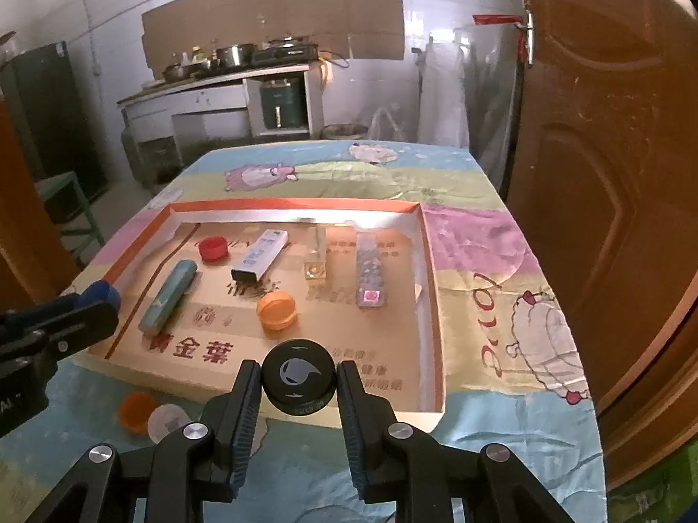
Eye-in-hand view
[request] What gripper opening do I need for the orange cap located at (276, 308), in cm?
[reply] about 3.0 cm
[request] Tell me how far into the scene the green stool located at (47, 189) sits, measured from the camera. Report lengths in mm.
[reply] about 1138 mm
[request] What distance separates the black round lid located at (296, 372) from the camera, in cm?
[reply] about 11.8 cm
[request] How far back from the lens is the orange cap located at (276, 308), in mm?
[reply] about 246 mm
